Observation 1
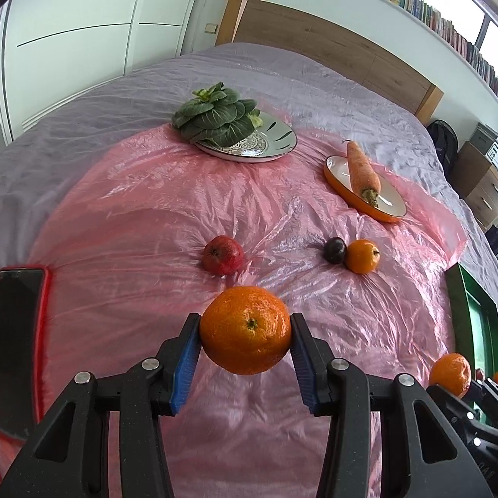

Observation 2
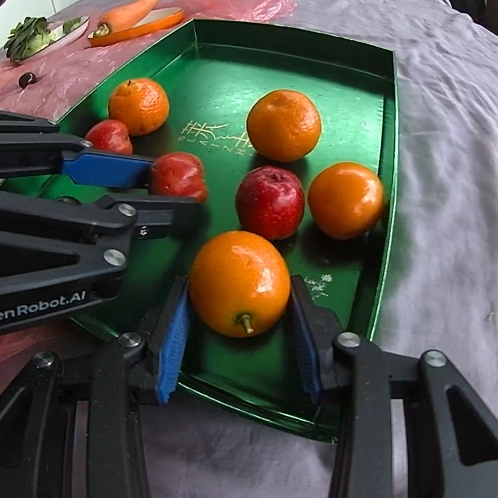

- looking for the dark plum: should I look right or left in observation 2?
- left
